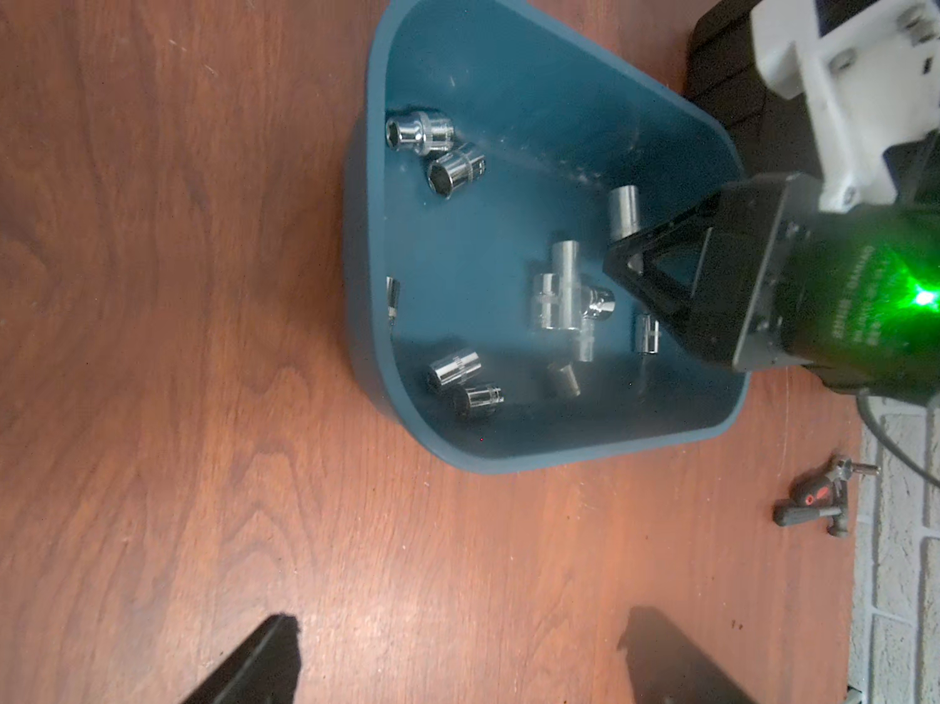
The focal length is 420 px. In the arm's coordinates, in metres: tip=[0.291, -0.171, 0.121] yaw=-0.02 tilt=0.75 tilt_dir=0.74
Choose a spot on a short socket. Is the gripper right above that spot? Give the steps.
Short socket: pixel (452, 371)
Spot straight below the gripper: (330, 505)
Gap right in the image: about 0.054 m
Gap up in the image: about 0.056 m
Image right, in the arm's axes = (cos(yaw), sin(yaw)) = (cos(-0.02), sin(-0.02)) = (1.000, -0.020)
Image up, in the arm's axes = (-sin(yaw), cos(yaw)) = (0.020, 1.000)
Move = gap right * image right + gap up * image up = 0.054 * (1.000, -0.020) + 0.056 * (0.020, 1.000) = (0.055, 0.055) m
Target = tip + move = (0.291, -0.171) + (0.055, 0.055) = (0.346, -0.116) m
Distance to move = sqrt(0.055^2 + 0.055^2) = 0.078 m
Lined up (within 0.02 m)? 0.078 >= 0.02, so no
